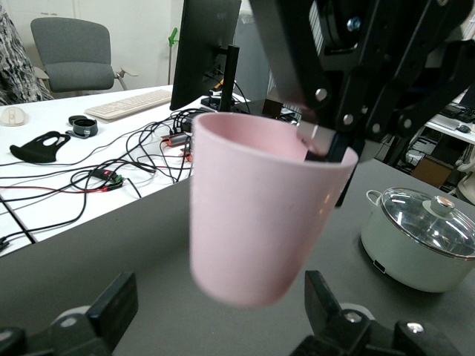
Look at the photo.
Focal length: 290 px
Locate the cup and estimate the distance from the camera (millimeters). (260, 215), 156 mm
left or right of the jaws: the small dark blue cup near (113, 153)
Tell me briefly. I can't spot any small dark blue cup.
